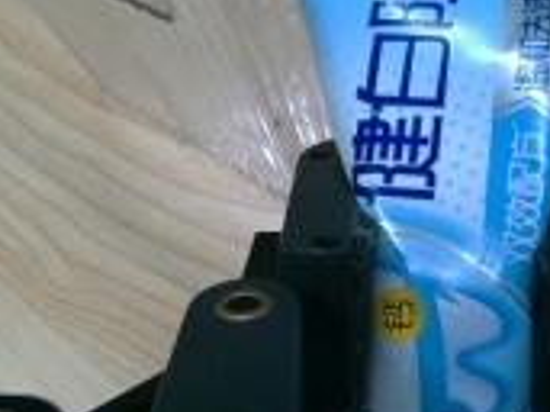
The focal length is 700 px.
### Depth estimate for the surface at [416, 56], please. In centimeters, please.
around 8.1cm

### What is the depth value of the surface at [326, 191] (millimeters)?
around 89mm

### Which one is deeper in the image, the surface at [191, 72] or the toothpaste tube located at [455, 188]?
the surface at [191, 72]

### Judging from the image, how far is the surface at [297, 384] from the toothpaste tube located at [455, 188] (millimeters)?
around 31mm

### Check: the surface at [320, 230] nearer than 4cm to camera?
no

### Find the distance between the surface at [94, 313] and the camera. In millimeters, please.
around 228mm

